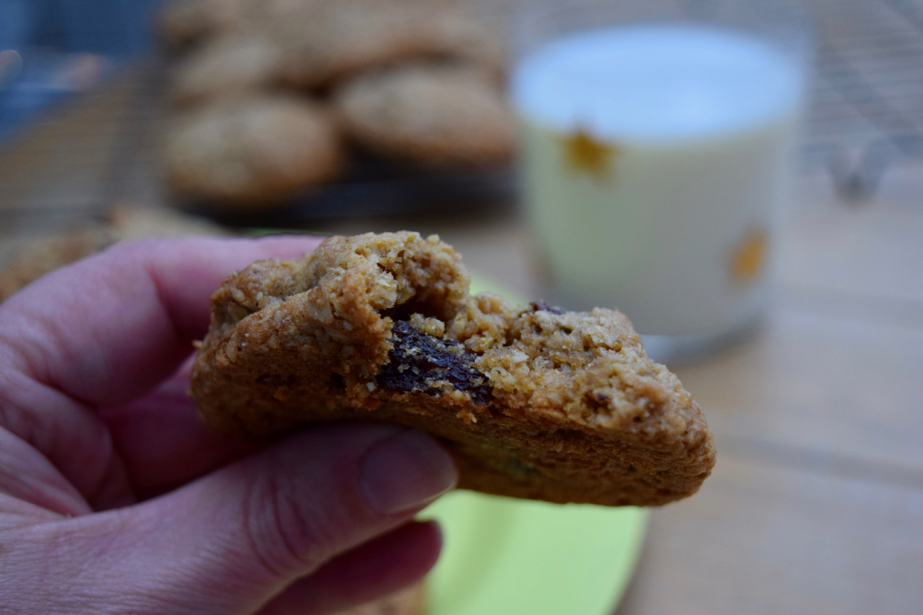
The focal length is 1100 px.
**Give me the longest visible dimension of the cookie at (448, 372). (in millimeters) Just the number.**
70

**Can you tell how far the green plate is from the camera? (in millimeters) Just the number.**
216

**Length of the raisin at (430, 365) (longest side)? (in millimeters) Just the number.**
14

